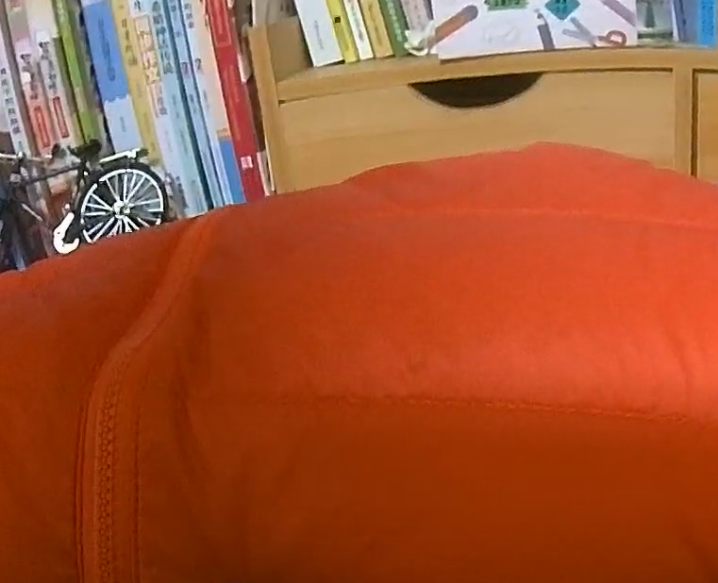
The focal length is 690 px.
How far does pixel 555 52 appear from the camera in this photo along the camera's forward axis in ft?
1.22

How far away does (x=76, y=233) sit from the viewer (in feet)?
1.53

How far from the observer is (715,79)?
13.87 inches

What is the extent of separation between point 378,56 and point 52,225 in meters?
0.25

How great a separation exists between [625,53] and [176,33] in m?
0.28

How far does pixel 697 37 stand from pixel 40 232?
1.475 feet

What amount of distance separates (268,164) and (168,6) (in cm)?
13.4

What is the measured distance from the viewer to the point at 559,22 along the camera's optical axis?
36.5cm

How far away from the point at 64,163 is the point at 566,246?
16.99 inches

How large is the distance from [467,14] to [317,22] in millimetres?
123

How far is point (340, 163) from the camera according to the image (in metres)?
0.42

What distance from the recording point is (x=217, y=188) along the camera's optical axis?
477 millimetres

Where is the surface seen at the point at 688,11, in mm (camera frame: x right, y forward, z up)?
(184, 369, 176)

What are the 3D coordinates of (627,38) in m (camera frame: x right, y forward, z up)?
(0.142, 0.362, 0.148)

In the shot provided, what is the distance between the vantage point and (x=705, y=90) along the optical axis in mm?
356

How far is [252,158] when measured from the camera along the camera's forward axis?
1.421ft

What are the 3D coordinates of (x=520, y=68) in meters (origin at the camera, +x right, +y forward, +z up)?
(0.084, 0.377, 0.127)

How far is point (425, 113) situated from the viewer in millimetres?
397
